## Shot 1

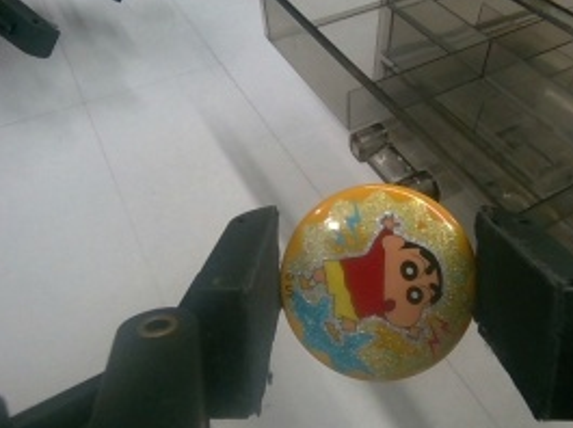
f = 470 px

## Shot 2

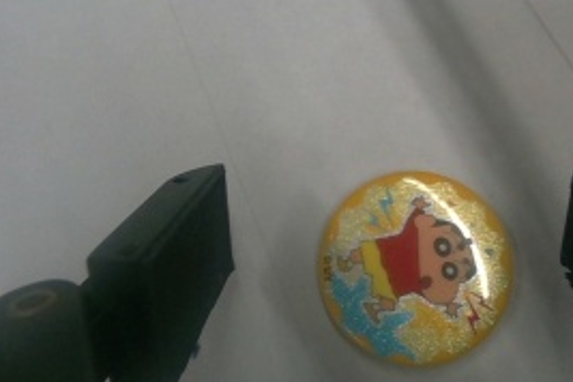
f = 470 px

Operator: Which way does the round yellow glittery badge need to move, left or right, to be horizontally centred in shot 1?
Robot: left
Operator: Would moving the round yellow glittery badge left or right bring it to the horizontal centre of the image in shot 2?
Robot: left
